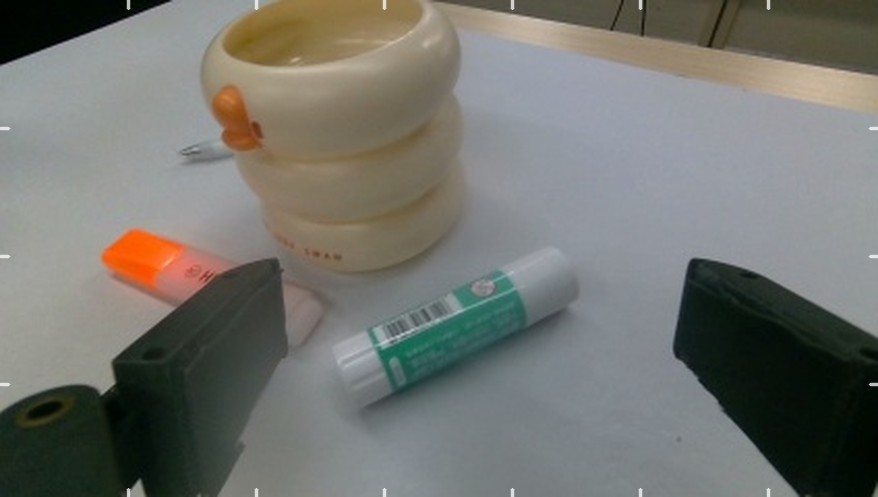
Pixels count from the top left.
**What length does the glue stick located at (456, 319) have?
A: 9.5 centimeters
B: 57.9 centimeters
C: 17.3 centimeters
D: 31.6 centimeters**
A

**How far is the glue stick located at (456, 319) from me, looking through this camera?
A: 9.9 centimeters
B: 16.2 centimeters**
B

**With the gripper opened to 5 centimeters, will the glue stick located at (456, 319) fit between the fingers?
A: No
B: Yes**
B

